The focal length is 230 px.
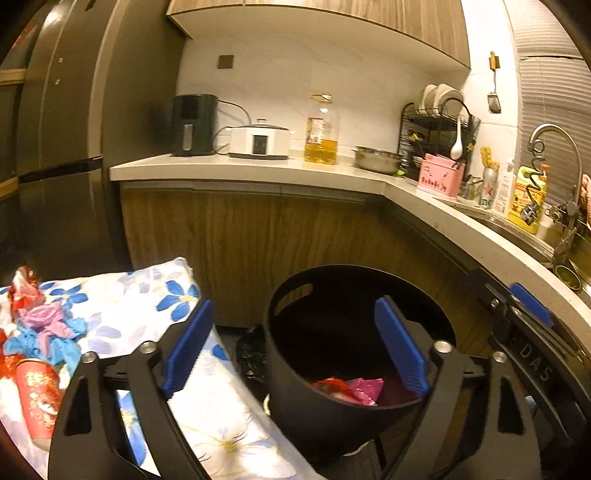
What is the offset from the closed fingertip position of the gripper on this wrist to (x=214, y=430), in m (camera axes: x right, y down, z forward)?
(-0.077, 0.150, 0.026)

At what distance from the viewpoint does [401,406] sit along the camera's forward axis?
127 millimetres

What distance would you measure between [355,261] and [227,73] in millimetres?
1164

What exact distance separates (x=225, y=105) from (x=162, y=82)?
1.256ft

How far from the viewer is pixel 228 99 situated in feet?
3.355

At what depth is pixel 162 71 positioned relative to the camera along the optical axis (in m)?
0.737

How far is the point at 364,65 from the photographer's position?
0.974 meters

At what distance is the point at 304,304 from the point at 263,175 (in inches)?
18.65

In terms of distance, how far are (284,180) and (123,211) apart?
62.7cm

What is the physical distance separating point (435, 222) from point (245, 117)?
1056mm

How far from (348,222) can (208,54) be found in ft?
3.908

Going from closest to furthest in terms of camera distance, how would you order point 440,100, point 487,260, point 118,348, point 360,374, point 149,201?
point 118,348 → point 487,260 → point 360,374 → point 149,201 → point 440,100

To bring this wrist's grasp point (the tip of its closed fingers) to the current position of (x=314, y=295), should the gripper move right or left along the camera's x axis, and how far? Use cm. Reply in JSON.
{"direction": "right", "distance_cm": 3.1}

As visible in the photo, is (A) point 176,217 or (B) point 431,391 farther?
(A) point 176,217

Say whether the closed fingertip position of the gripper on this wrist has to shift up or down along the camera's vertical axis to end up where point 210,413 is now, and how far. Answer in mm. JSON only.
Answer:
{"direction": "down", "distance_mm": 142}

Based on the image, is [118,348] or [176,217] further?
[176,217]

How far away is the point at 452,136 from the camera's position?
877mm

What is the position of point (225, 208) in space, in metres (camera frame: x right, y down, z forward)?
(-0.225, -0.110, 0.725)

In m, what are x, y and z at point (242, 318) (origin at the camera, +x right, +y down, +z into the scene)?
(-0.224, 0.331, 0.935)

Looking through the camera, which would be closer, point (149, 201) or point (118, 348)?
point (118, 348)

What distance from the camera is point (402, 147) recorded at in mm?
1173

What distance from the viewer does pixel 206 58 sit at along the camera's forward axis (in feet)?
2.948

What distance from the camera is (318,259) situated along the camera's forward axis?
82.7 centimetres

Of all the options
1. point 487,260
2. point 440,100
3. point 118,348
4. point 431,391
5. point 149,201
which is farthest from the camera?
point 440,100

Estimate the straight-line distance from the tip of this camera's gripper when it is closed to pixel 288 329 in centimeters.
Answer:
20.6

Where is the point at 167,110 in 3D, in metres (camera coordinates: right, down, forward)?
(-0.670, -0.698, 0.932)

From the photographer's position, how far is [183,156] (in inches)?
34.88
